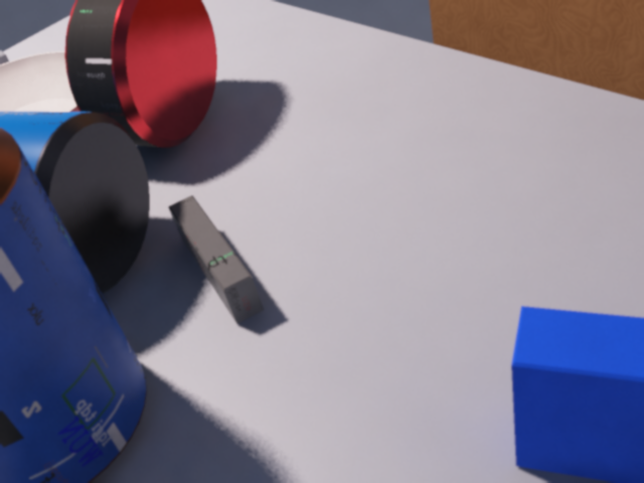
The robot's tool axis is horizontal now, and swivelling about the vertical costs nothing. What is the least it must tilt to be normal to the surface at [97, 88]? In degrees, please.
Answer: 15°
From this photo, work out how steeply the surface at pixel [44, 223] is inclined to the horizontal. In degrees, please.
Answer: 90°
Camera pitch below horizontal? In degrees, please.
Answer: 41°
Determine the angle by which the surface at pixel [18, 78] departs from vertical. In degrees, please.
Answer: 37°
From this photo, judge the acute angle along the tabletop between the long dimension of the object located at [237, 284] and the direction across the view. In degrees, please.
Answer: 62°
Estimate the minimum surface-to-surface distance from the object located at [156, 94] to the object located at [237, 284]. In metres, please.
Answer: 0.052 m
